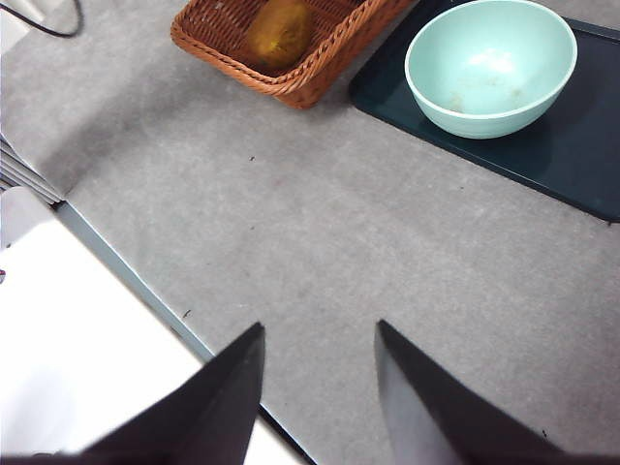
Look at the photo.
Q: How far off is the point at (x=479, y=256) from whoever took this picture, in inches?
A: 12.7 in.
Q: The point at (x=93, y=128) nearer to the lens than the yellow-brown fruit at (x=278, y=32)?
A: No.
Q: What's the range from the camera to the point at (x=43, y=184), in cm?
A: 49.5 cm.
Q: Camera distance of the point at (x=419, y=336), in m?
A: 0.309 m.
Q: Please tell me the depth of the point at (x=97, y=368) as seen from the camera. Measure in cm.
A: 36.9 cm.
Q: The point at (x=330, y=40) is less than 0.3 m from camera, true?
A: No.
